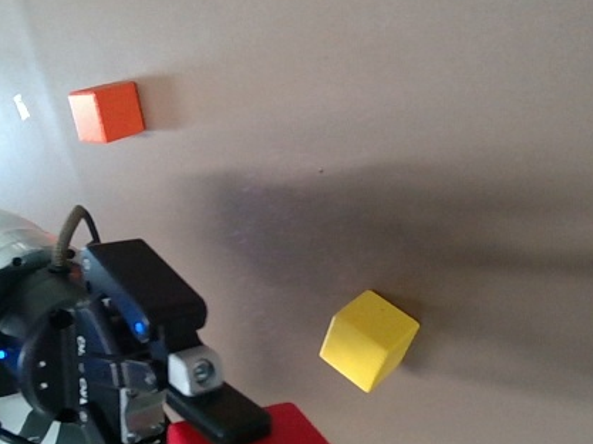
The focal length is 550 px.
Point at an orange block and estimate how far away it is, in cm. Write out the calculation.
Pixel: (107, 110)
Edges: (74, 120), (140, 107)
Size in pixels = sqrt((140 - 74)^2 + (120 - 107)^2) = 67 px
Real size: about 6.9 cm
Distance from the camera = focal length * real size / size in pixels = 550 * 6.9 / 67 = 56.6 cm
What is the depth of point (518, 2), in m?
0.29
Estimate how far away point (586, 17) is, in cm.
27.4
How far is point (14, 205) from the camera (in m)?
0.92
